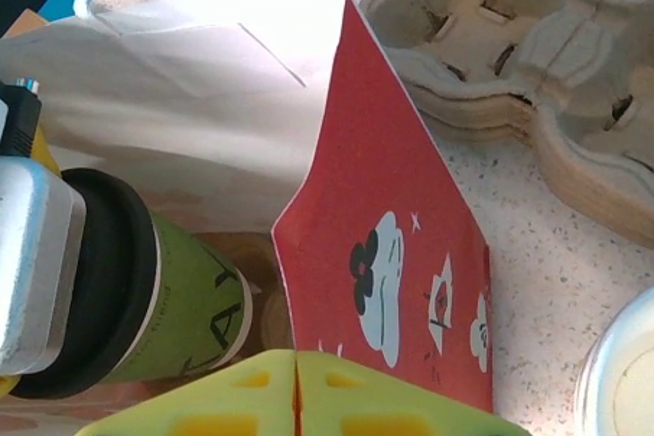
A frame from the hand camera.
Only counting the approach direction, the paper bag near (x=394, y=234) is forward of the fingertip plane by 2 in.
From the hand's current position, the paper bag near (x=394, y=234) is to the right.
